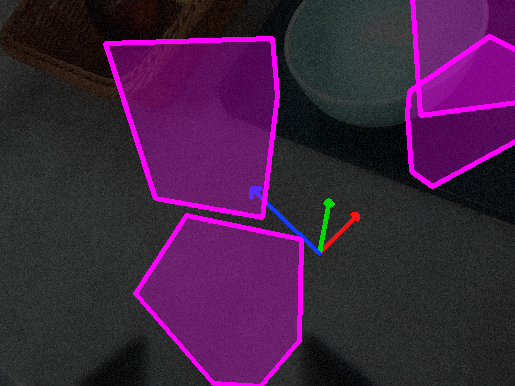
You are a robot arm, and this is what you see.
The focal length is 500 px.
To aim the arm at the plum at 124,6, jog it 0.080m left and 0.097m up.
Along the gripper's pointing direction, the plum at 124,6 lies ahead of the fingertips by 0.351m.
